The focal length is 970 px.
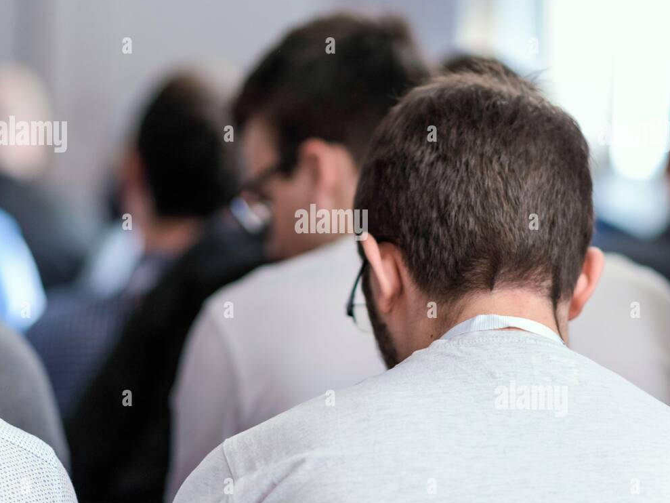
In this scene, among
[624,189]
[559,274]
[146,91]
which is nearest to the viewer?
[559,274]

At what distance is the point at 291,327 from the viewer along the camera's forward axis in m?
1.39

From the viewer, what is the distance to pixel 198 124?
7.11 ft

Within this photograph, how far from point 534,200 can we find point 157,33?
15.8 feet

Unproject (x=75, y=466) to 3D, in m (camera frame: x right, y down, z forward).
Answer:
(-0.48, 0.40, 1.79)

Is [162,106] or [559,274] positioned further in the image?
[162,106]

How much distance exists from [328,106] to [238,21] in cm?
405

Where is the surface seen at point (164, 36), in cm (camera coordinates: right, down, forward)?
(-96, -121, 543)

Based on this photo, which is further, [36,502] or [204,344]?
[204,344]

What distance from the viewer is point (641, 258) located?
215 centimetres

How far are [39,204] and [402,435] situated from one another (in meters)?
2.81

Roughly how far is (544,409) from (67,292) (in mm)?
2611

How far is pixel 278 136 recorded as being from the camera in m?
1.60

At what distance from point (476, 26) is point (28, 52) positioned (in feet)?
8.07

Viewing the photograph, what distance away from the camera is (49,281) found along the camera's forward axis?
336cm

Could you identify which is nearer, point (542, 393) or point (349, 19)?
point (542, 393)

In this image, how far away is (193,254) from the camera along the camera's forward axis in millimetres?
1863

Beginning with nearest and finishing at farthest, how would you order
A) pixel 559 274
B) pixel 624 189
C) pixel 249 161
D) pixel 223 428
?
pixel 559 274 → pixel 223 428 → pixel 249 161 → pixel 624 189

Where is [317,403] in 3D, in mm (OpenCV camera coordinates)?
(-15, 128, 814)

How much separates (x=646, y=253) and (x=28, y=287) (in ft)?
5.20

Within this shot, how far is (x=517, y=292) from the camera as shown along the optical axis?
91 centimetres

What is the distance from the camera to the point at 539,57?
432 centimetres

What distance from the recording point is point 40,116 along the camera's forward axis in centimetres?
431
